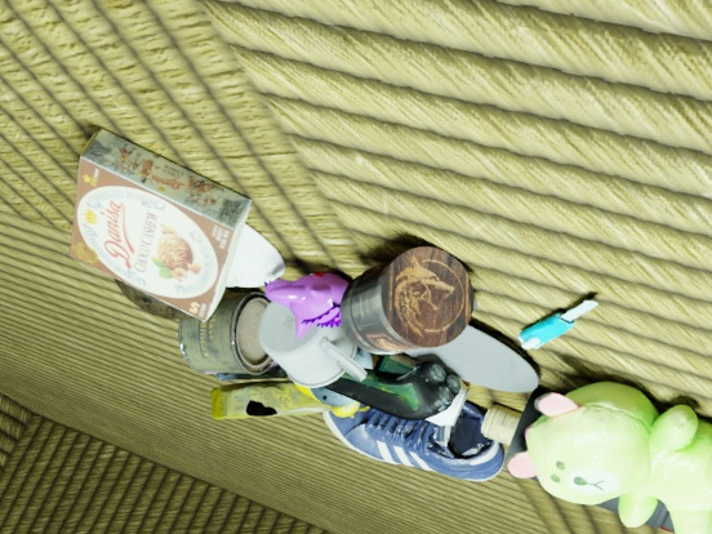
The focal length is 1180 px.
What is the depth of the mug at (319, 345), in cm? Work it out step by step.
Opposite edges: (258, 331), (366, 373)
True size across the view ≈ 11.7 cm
Size in the image = √((366 - 258)² + (373 - 331)²) = 116 px
Distance from the camera = focal length × true size / size in the image = 1180 × 11.7 / 116 = 119.0 cm
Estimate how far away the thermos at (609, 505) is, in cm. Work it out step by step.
Opposite edges: (504, 450), (672, 522)
True size across the view ≈ 17.8 cm
Size in the image = √((672 - 504)² + (522 - 450)²) = 183 px
Distance from the camera = focal length × true size / size in the image = 1180 × 17.8 / 183 = 114.8 cm
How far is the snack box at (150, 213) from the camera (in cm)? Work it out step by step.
Opposite edges: (76, 189), (228, 262)
True size across the view ≈ 15.1 cm
Size in the image = √((228 - 76)² + (262 - 189)²) = 169 px
Distance from the camera = focal length × true size / size in the image = 1180 × 15.1 / 169 = 105.4 cm
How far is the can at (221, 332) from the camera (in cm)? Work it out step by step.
Opposite edges: (177, 331), (258, 331)
True size across the view ≈ 8.8 cm
Size in the image = 258 - 177 = 81 px
Distance from the camera = focal length × true size / size in the image = 1180 × 8.8 / 81 = 128.2 cm
